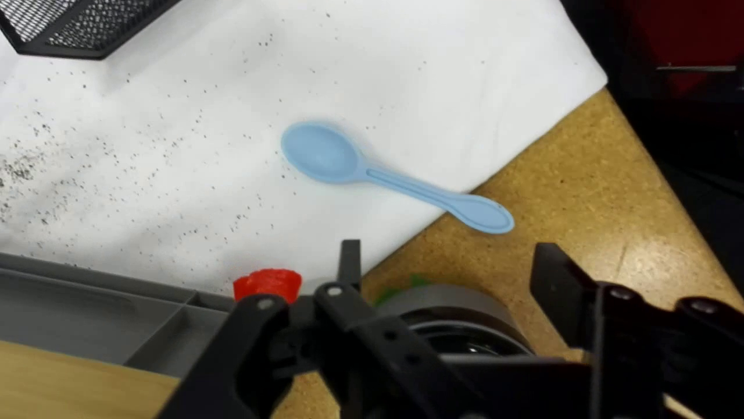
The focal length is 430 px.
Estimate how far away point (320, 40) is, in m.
0.247
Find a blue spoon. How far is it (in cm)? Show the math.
Pixel: (326, 153)
Edges: (282, 133), (497, 234)
Size in pixels = sqrt((497 - 282)^2 + (234 - 133)^2) = 238 px
Physical size: about 14.2 cm
Depth = focal length * physical size / size in pixels = 430 * 14.2 / 238 = 25.7 cm
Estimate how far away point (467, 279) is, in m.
0.284
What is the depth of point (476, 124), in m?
0.250
